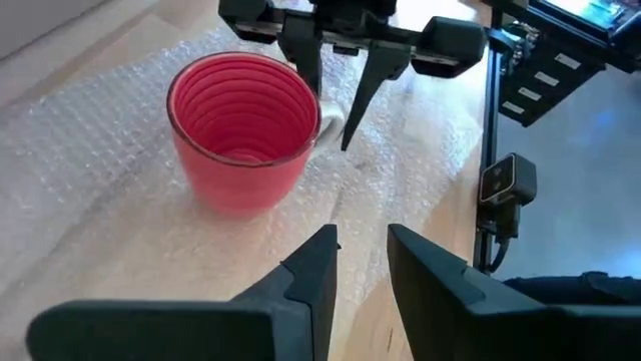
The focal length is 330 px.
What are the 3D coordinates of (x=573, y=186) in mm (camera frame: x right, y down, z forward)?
(1116, 7, 1433)

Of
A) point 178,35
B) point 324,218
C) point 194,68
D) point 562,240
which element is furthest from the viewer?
point 562,240

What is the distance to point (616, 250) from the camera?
131.2 centimetres

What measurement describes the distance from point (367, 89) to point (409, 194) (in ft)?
0.41

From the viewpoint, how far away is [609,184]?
4.921ft

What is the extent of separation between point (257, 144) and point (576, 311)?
0.23 meters

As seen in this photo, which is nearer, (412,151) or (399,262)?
(399,262)

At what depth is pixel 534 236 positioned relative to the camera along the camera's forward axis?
124.5 centimetres

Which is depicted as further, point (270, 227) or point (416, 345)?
point (270, 227)

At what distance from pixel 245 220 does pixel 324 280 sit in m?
0.20

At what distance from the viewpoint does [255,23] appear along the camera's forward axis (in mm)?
233

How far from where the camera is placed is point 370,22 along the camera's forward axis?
22.0 cm

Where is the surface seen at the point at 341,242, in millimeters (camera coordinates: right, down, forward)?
(14, 48, 270)

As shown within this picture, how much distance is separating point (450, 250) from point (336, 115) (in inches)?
6.68

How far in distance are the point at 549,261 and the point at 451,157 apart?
1157mm

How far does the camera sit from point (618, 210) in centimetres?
142.9

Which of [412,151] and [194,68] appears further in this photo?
[412,151]

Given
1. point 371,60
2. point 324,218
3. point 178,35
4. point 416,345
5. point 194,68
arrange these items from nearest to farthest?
point 416,345
point 194,68
point 371,60
point 324,218
point 178,35

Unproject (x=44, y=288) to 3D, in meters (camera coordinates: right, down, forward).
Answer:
(-0.177, 0.066, 0.204)

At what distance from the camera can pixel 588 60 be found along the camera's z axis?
0.56m

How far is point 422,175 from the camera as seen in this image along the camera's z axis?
1.074 ft

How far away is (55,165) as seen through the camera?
0.24 m

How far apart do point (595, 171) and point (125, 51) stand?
6.258 ft
